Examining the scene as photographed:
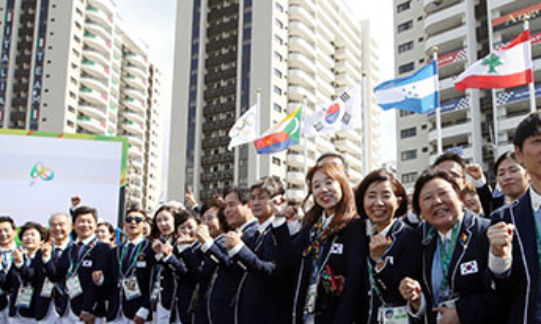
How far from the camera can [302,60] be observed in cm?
6022

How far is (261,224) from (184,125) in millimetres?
59004

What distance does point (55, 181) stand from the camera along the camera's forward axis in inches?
703

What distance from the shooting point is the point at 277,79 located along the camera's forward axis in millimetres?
57978

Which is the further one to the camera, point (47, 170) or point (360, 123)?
point (47, 170)

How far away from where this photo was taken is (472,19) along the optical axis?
41.8 m

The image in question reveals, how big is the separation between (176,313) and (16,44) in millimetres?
82987

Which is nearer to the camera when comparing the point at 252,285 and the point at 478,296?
the point at 478,296

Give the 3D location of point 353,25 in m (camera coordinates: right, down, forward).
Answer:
(13.44, -21.32, 76.01)

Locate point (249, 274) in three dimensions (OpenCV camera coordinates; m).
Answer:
(-0.17, 0.96, 3.95)

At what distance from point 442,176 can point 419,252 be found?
494 millimetres

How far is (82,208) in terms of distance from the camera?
649cm

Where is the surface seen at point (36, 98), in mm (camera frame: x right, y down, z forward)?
(-32831, -8593, 74550)

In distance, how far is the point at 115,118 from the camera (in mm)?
82404

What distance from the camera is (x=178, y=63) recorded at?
213 ft

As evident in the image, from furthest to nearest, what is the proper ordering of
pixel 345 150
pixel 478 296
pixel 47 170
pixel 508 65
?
1. pixel 345 150
2. pixel 47 170
3. pixel 508 65
4. pixel 478 296

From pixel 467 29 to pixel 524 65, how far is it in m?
34.6

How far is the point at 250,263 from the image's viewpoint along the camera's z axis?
3.65 metres

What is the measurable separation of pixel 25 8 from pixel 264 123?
45183 mm

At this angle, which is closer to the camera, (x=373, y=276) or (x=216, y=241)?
(x=373, y=276)

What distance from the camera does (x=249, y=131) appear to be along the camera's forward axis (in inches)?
620

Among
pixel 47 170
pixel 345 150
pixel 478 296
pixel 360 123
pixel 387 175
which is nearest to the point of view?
pixel 478 296

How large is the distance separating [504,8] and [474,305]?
43.1m
